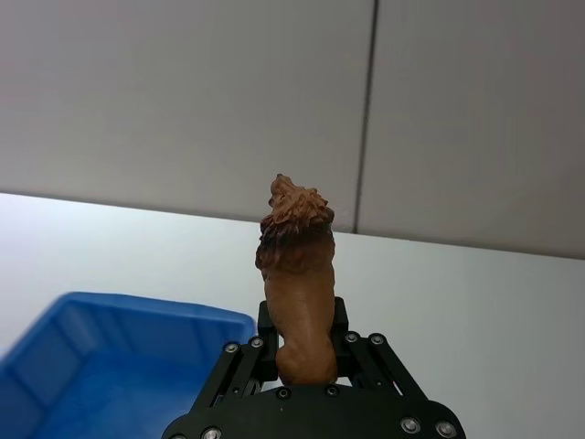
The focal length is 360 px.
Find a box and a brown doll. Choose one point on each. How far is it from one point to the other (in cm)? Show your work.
Box: at (119, 366), depth ≈ 32.8 cm
Brown doll: at (297, 273), depth ≈ 15.1 cm
Offset in the image plane ≈ 19.5 cm
Depth offset = 32.8 - 15.1 = 17.7 cm
Distance = √(offset in the image plane² + depth offset²) = √(19.5² + 17.7²) = 26.3 cm
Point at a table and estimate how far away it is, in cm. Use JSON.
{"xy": [474, 293], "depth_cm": 39.6}
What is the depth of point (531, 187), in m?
0.404
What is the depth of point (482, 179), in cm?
41.3
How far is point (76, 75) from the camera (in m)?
0.459
